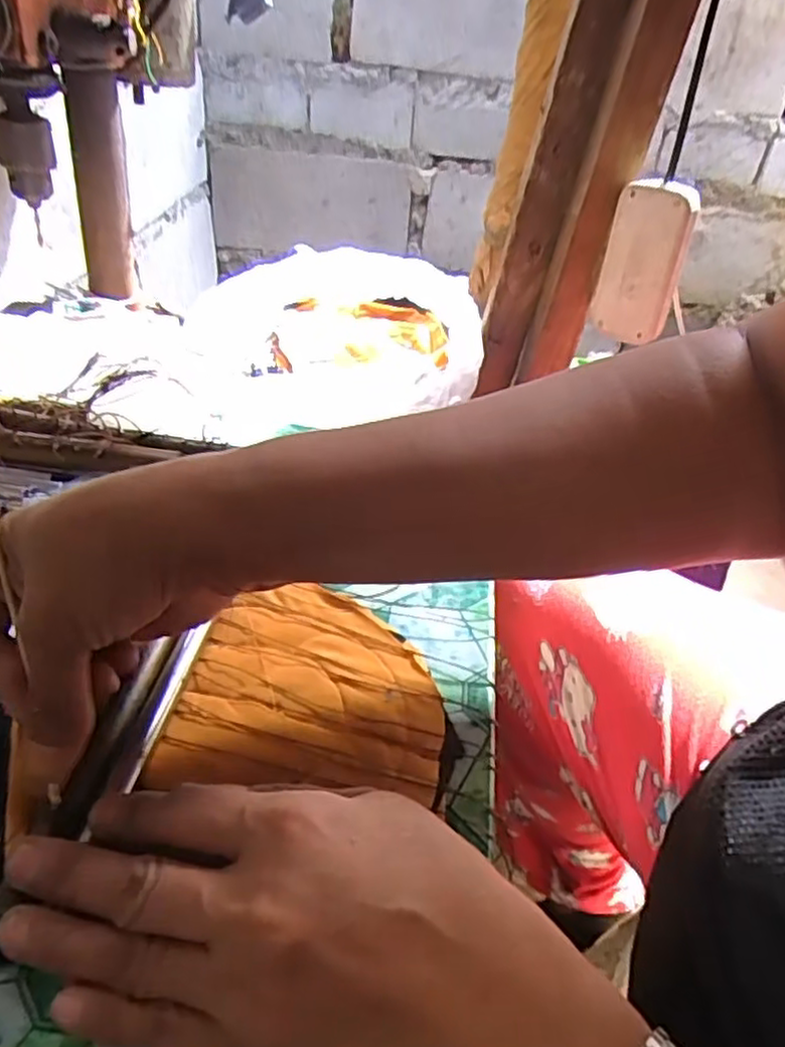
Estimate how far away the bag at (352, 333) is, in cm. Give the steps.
Edge pixels: (188, 343), (468, 286)
Actual size ~ 28.1 cm
Apparent size = sqrt((468 - 188)**2 + (343 - 286)**2) = 286 px
Focal length ~ 700 px
Depth = focal length * actual size / apparent size = 700 * 28.1 / 286 = 68.8 cm
